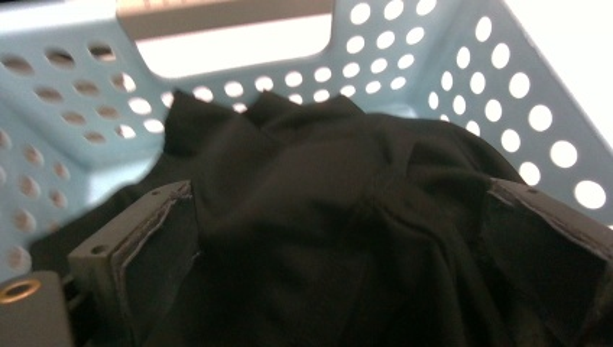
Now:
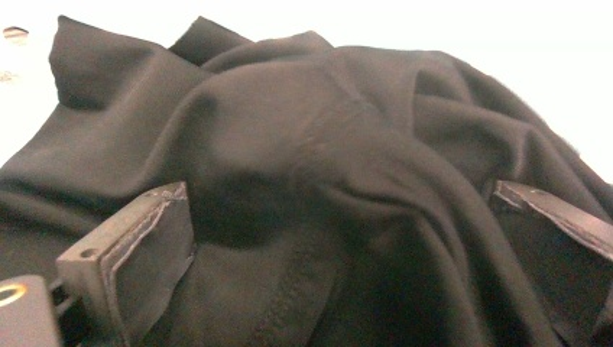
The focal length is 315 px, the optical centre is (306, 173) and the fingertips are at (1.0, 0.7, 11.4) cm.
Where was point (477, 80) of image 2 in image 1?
[472, 141]
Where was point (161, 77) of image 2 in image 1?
[235, 134]
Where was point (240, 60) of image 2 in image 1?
[291, 121]
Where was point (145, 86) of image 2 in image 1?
[223, 140]
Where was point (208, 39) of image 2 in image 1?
[270, 106]
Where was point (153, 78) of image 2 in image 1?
[230, 135]
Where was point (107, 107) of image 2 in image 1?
[197, 155]
